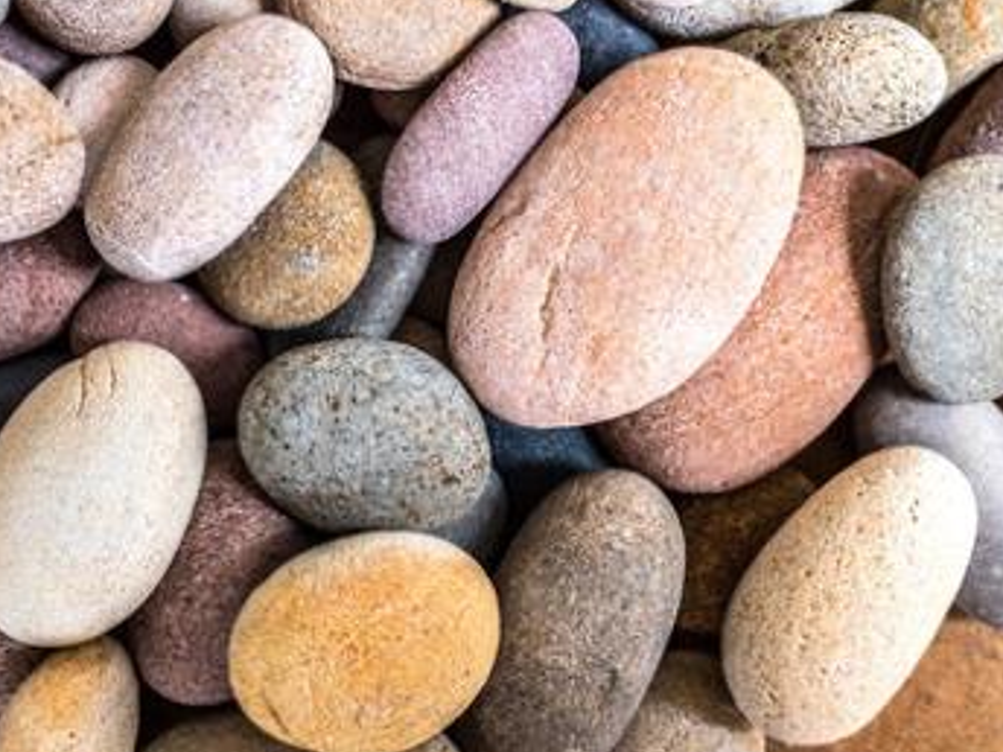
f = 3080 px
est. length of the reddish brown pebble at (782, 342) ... 57 mm
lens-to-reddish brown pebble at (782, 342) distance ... 451 mm
